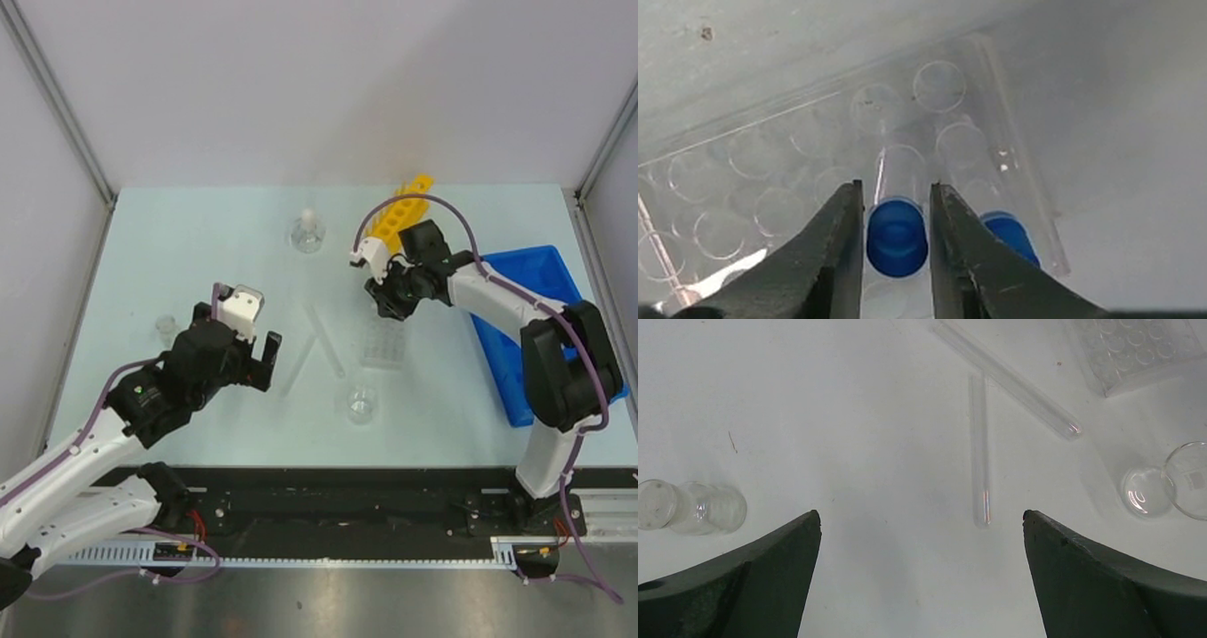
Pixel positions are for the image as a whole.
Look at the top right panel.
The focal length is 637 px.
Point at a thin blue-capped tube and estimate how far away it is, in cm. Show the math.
Position in the image: (898, 237)
Edge pixels: (872, 210), (920, 210)
Apparent span = 920 - 872 = 48 px
True span ~ 1.0 cm
Distance from the camera = focal length * true span / apparent span = 637 * 1.0 / 48 = 13.3 cm
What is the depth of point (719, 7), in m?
0.206
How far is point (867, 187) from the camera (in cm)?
21.8
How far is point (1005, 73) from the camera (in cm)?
21.2
